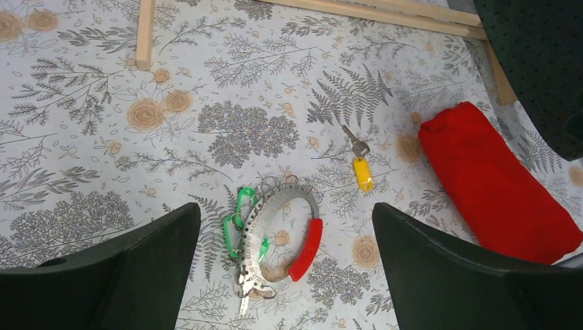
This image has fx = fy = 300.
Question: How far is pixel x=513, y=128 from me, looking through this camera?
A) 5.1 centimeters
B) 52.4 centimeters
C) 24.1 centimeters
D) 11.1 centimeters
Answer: B) 52.4 centimeters

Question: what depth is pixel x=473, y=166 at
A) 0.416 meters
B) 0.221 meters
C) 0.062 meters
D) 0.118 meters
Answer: A) 0.416 meters

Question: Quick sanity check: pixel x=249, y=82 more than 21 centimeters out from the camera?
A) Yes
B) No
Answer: A) Yes

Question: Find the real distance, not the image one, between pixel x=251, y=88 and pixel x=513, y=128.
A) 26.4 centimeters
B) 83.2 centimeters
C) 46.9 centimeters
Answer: C) 46.9 centimeters

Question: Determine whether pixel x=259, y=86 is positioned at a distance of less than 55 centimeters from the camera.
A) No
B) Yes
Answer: B) Yes

